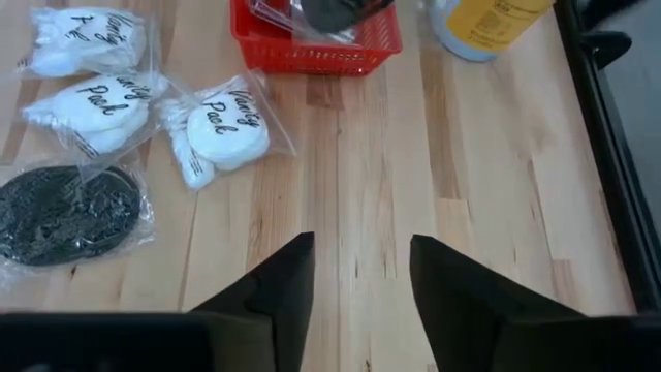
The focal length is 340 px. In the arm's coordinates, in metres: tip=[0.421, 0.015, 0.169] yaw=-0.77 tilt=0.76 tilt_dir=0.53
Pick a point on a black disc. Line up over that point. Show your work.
Black disc: at (67, 217)
Going straight down, the gripper lands at: (288, 287)
Gap right in the image ≈ -0.164 m
Gap up in the image ≈ 0.043 m
Image right, in the arm's axes = (cos(yaw), sin(yaw)) = (cos(-0.77), sin(-0.77)) = (0.718, -0.696)
Image up, in the arm's axes = (-sin(yaw), cos(yaw)) = (0.696, 0.718)
Move = gap right × image right + gap up × image up = -0.164 × (0.718, -0.696) + 0.043 × (0.696, 0.718) = (-0.088, 0.145) m
New position = tip + move = (0.421, 0.015) + (-0.088, 0.145) = (0.333, 0.160) m
Distance to move = √((-0.088)² + 0.145²) = 0.170 m
Already lined up (within 0.02 m)? 0.170 ≥ 0.02, so no
